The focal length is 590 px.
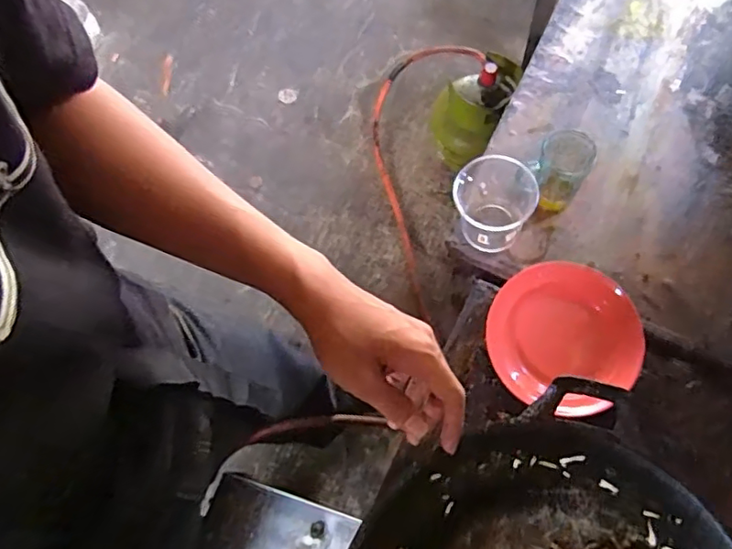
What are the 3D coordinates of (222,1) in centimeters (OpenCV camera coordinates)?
(-44.2, -85.7, 187.1)

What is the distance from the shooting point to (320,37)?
176.6cm

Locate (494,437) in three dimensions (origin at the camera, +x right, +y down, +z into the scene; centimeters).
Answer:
(13.3, 16.6, 59.4)

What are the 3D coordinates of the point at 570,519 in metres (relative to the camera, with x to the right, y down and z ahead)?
(0.216, 0.256, 0.605)

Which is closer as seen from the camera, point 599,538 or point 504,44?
point 599,538

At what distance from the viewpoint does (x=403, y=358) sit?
1.339 ft

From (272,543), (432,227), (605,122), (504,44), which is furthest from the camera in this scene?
(504,44)

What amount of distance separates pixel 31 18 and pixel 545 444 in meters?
0.532

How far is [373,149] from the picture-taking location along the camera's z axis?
1.612 m

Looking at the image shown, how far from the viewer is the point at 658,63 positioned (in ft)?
3.158

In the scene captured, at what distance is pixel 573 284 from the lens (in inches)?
31.96

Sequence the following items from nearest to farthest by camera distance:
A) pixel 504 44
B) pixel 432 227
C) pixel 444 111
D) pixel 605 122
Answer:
1. pixel 605 122
2. pixel 444 111
3. pixel 432 227
4. pixel 504 44

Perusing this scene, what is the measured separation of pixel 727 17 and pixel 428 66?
86.6 centimetres

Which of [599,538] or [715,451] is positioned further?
[715,451]

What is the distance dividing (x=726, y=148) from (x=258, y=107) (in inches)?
48.58

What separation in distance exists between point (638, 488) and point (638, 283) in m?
0.376

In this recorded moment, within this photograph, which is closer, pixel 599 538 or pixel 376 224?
pixel 599 538

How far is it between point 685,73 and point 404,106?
0.869 meters

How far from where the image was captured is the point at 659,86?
3.102 ft

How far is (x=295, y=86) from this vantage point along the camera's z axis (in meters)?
1.703

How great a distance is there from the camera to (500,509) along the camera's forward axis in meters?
0.630

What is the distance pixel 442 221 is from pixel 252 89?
26.80 inches

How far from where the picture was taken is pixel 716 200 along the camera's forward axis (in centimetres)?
87.3
